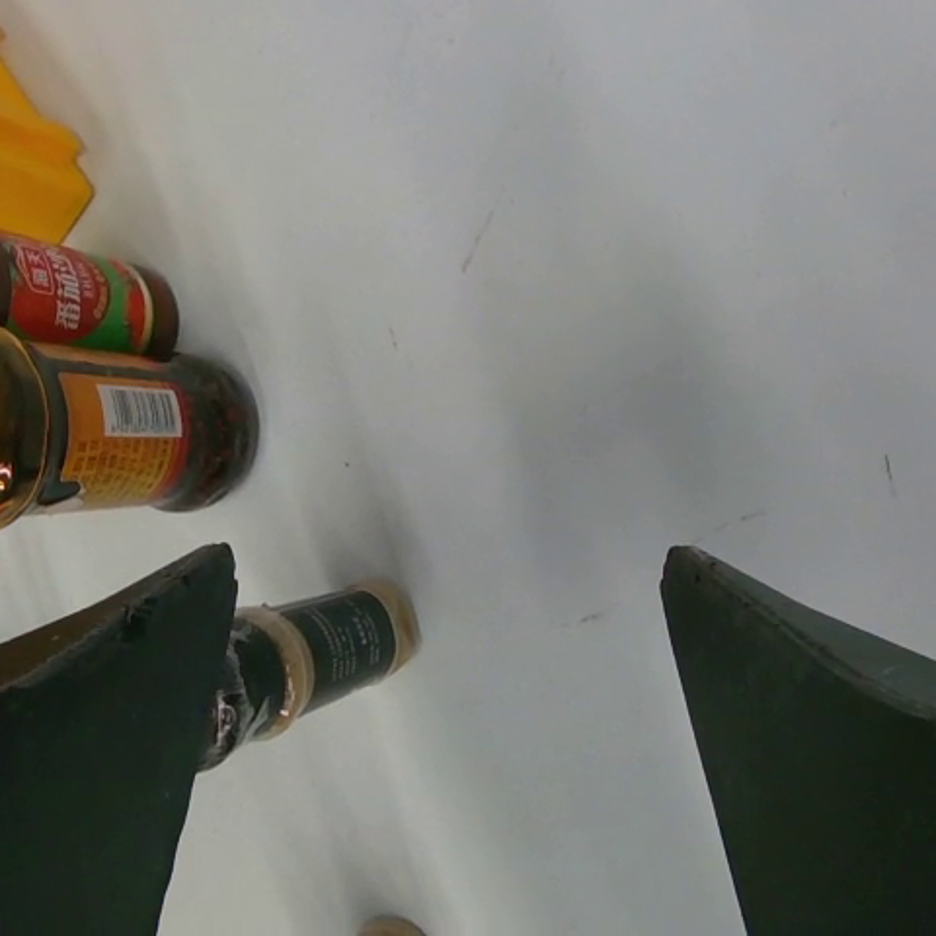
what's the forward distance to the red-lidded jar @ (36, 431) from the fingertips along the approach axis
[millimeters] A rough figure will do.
69 mm
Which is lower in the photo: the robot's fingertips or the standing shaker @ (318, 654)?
the standing shaker @ (318, 654)
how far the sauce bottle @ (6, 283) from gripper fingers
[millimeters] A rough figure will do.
209 mm
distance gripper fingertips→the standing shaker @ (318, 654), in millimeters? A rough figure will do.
105 mm
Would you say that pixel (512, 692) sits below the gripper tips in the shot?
yes
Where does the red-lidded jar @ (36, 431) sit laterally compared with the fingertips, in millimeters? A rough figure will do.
left by 122 mm
